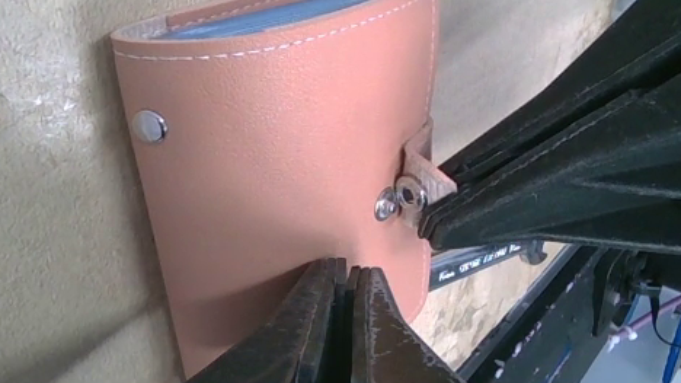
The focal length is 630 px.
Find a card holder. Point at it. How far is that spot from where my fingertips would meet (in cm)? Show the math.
Where the fingertips would meet: at (347, 276), depth ≈ 14.8 cm
Card holder: at (278, 114), depth ≈ 11.9 cm
Ahead = object depth - fingertip depth = 11.9 - 14.8 = -2.9 cm
Right of the fingertips ≈ -1.2 cm
Down from the fingertips ≈ -3.5 cm
Distance = √(ahead² + right² + down²) = √((-2.9)² + (-1.2)² + (-3.5)²) = 4.7 cm
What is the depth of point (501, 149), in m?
0.151
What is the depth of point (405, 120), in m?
0.153
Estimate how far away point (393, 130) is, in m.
0.149
